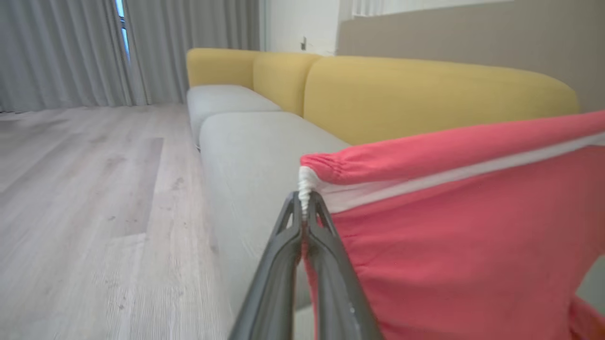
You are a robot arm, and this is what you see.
Going by depth from the camera, is pixel <180, 237> the nearer one relative to pixel <142, 208>? Write 1 for yes and 0 for no. Answer: 1
Going by depth from the camera, is pixel <124, 148> the nearer one relative to pixel <277, 30>? Write 1 for yes and 0 for no. Answer: 1
Going by depth from the camera, is pixel <128, 304> the nearer one relative to pixel <170, 137>? Write 1 for yes and 0 for no. Answer: 1
How far away does pixel <294, 32> sit from the point where this was shot? Answer: 6.8 ft
